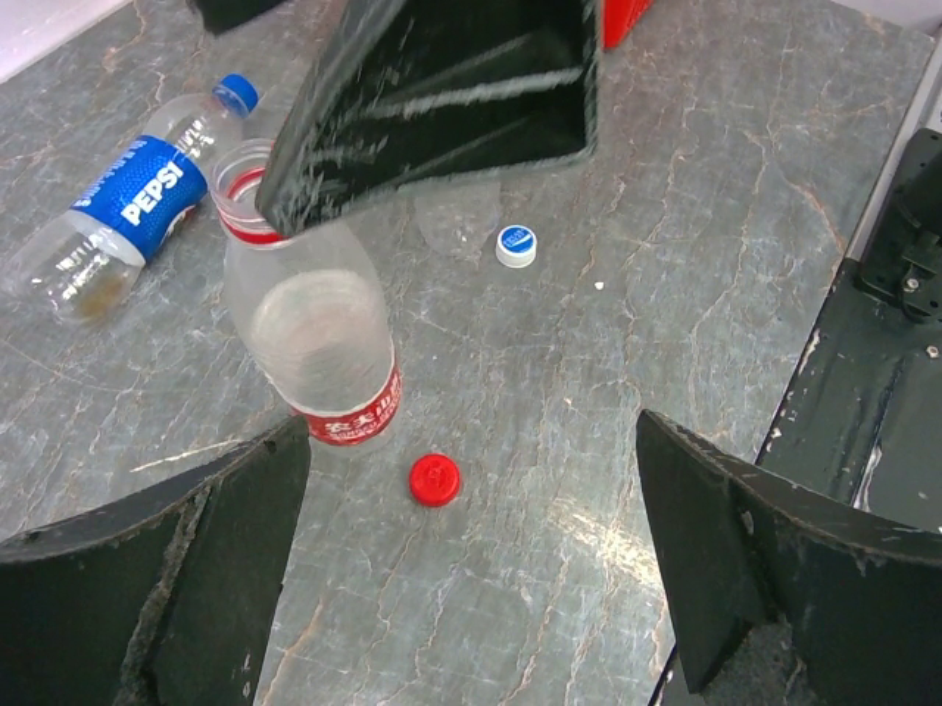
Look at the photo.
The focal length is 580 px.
Prompt: For an arm entering from the left edge of the camera's view, which of the red cap @ <433, 478> or the blue cap @ <237, 94> is first in line?
A: the red cap B: the blue cap
Response: B

Prompt: If the robot shifts sideways to the camera's left, does it go away from or toward the blue cap @ <237, 94>?
A: toward B: away from
Response: A

